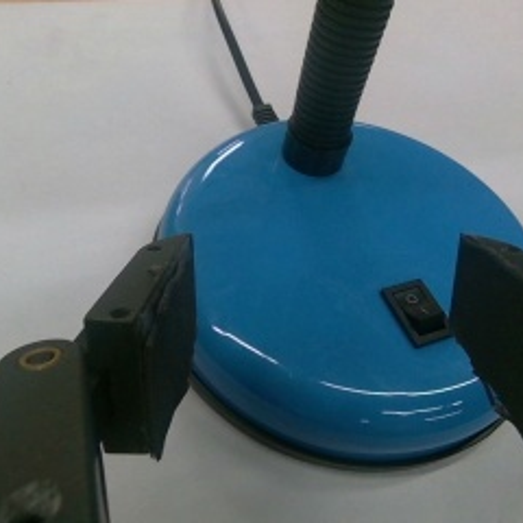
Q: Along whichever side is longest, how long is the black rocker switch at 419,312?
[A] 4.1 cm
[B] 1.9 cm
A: B
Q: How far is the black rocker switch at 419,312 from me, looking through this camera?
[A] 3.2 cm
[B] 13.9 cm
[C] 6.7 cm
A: B
